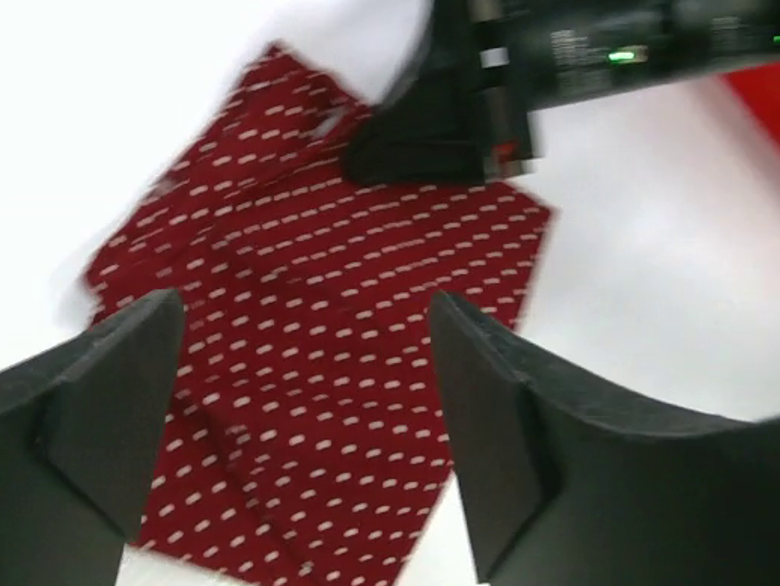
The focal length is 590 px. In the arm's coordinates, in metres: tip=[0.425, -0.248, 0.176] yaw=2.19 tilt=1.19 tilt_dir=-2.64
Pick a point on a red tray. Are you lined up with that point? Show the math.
Red tray: at (768, 89)
Going straight down, the gripper lands at: (227, 351)
Offset right in the image ≈ 0.370 m
Offset up in the image ≈ 0.188 m
Image right, in the arm's axes = (cos(yaw), sin(yaw)) = (cos(2.19), sin(2.19)) = (-0.580, 0.814)
Image up, in the arm's axes = (-sin(yaw), cos(yaw)) = (-0.814, -0.580)
Move = offset right · image right + offset up · image up = 0.370 · (-0.580, 0.814) + 0.188 · (-0.814, -0.580) = (-0.368, 0.192) m
Goal = tip + move = (0.425, -0.248) + (-0.368, 0.192) = (0.057, -0.056) m
Length of the move = √((-0.368)² + 0.192²) = 0.415 m
Lined up (within 0.02 m)? 0.415 ≥ 0.02, so no
